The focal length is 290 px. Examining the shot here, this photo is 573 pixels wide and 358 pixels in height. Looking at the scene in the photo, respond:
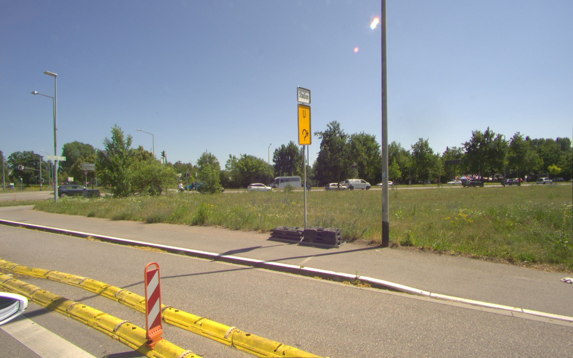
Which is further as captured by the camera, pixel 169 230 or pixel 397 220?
pixel 397 220

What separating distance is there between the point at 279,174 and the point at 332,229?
6485 cm

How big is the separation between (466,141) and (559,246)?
192ft

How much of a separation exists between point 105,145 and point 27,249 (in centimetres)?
1926

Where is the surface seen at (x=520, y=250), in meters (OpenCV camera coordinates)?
(4.42, 1.20, 5.55)

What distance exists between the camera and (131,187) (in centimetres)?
2428

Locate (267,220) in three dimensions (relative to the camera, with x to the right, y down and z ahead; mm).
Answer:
(-599, 1081, 9268)

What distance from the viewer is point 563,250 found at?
17.8 feet

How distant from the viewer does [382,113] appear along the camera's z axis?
6.36 m

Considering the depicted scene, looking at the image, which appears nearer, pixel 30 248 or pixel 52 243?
pixel 30 248

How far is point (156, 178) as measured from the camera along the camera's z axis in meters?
27.1

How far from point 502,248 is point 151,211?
34.9 ft

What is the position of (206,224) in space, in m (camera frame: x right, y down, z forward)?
(-2.69, 1.28, 9.73)

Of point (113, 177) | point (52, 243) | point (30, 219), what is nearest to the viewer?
point (52, 243)

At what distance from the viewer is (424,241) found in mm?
6551

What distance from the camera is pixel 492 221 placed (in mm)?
9379

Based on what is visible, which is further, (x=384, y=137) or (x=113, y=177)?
(x=113, y=177)

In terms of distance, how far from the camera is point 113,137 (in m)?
24.3

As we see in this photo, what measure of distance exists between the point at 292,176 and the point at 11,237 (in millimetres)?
58939

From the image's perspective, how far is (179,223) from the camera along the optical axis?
33.5 ft

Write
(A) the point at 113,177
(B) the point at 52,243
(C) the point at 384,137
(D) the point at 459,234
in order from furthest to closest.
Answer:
1. (A) the point at 113,177
2. (B) the point at 52,243
3. (D) the point at 459,234
4. (C) the point at 384,137

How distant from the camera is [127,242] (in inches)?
303

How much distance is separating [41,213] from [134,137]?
37.3 ft
